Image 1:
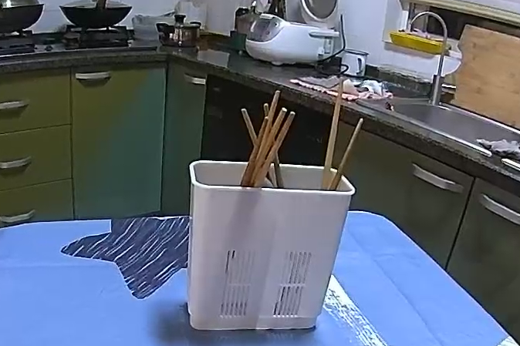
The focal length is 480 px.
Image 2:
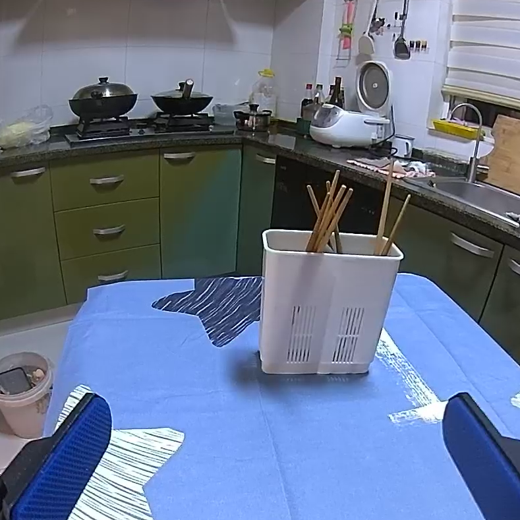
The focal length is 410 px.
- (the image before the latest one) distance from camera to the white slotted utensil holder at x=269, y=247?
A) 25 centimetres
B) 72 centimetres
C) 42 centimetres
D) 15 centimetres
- C
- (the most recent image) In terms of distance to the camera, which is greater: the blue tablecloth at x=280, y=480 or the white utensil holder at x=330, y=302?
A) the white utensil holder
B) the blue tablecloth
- A
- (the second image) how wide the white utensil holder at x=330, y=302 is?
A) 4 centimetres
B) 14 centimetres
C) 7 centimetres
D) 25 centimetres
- B
